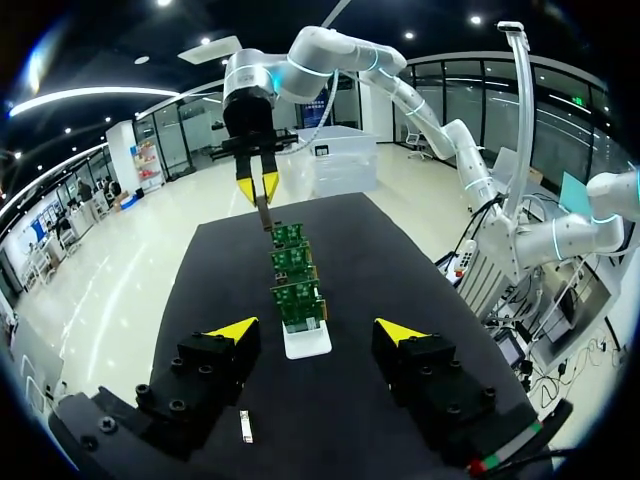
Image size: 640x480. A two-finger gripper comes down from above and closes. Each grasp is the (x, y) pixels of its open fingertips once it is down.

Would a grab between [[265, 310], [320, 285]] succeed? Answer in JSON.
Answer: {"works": true}

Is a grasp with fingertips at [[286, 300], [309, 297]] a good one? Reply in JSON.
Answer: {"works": false, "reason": "too_narrow"}

